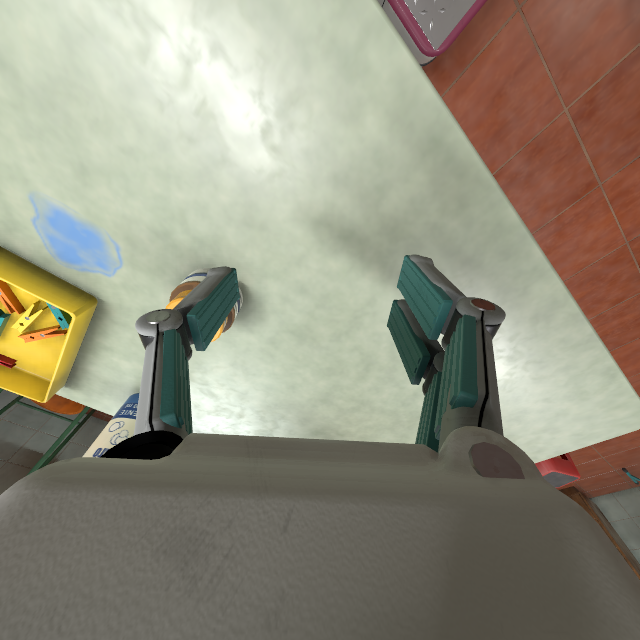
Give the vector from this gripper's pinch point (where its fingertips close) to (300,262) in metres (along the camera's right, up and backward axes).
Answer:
(-0.021, 0.057, -0.167)

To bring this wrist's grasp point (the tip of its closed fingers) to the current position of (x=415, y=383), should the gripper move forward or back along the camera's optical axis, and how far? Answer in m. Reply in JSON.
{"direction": "back", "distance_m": 0.017}

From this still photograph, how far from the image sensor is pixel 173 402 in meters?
0.063

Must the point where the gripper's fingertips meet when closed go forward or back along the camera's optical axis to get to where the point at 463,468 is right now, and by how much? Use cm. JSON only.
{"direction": "back", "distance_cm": 9.0}

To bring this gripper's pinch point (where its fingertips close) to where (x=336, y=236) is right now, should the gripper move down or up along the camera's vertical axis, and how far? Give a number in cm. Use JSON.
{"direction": "up", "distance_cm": 8.1}

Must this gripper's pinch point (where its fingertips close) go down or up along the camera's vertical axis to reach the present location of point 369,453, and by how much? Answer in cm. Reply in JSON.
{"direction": "down", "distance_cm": 3.4}

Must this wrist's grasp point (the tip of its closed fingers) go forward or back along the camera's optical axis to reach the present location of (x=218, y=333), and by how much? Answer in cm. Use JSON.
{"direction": "forward", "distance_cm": 15.0}

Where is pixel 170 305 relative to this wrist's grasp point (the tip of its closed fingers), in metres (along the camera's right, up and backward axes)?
(-0.153, 0.004, -0.130)

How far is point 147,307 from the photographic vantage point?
34.1 centimetres

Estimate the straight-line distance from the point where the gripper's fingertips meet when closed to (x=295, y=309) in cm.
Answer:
20.9

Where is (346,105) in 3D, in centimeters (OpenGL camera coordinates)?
(2.2, 18.2, -21.3)

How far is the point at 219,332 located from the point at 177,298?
54 millimetres

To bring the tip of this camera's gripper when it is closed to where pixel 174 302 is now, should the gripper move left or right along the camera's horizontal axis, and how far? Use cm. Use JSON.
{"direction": "left", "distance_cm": 14.7}

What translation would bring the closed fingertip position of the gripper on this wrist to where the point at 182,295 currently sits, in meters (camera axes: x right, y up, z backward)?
(-0.142, 0.014, -0.133)

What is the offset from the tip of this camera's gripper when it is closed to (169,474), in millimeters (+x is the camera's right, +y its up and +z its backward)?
(-19, -32, 96)

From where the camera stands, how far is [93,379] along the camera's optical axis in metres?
0.433

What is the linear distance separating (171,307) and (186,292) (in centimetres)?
2.1

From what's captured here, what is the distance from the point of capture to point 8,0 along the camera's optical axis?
0.603ft

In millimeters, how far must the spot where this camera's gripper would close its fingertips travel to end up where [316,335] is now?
235
